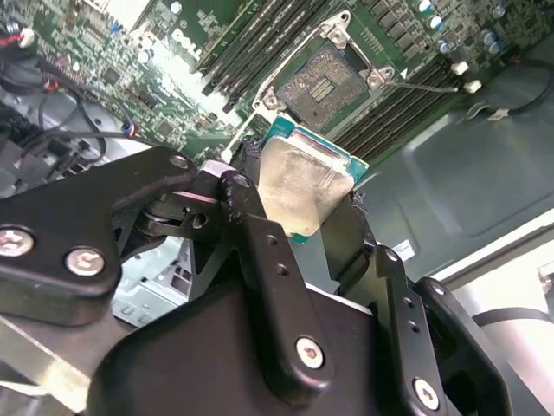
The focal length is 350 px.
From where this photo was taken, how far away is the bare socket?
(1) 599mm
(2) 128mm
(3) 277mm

3

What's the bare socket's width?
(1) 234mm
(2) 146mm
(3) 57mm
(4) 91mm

3

